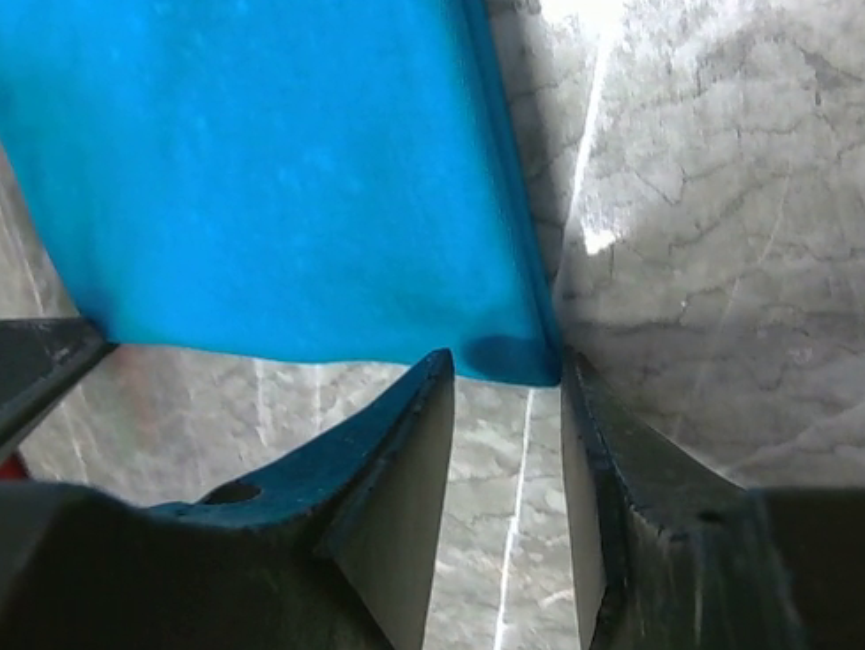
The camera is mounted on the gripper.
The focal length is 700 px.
Q: Approach-axis distance from fingertips to the blue cloth at <230, 64>, please. Use mm.
A: 67
Q: Should you shift left or right to be lined up with the blue cloth at <230, 64>?
A: left
